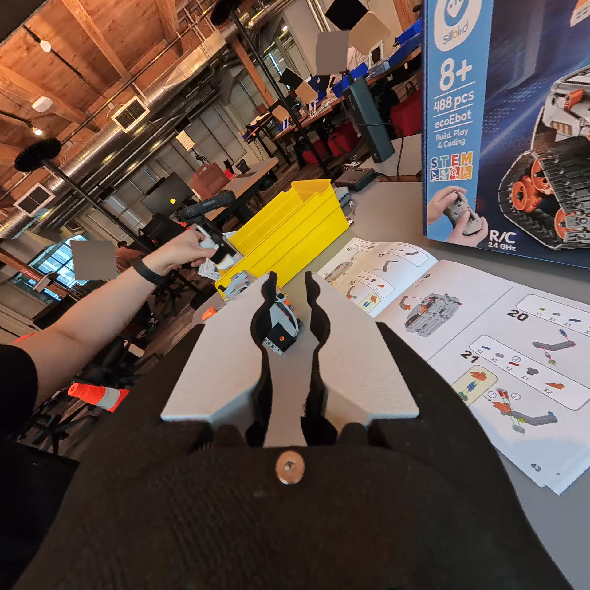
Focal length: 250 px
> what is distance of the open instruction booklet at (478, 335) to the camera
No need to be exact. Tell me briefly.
Depth: 215mm.
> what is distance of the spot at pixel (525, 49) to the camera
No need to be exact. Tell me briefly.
Depth: 169mm.
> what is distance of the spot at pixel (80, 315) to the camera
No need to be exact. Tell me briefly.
Depth: 473mm.
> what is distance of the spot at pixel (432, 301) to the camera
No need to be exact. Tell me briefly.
Depth: 258mm.
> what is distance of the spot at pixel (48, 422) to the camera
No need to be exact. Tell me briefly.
Depth: 2649mm.
